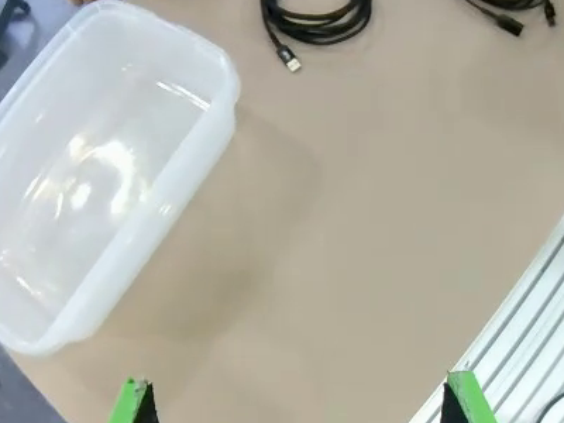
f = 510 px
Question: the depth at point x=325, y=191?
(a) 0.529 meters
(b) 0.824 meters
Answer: a

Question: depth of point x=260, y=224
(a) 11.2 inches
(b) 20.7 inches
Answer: b

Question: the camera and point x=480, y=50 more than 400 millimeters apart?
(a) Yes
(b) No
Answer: a

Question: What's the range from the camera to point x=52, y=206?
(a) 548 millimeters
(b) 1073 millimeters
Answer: a

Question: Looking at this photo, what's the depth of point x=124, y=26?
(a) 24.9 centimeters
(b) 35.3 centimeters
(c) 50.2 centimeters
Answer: c

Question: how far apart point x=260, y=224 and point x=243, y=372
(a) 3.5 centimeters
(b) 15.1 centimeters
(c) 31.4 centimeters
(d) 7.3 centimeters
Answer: b

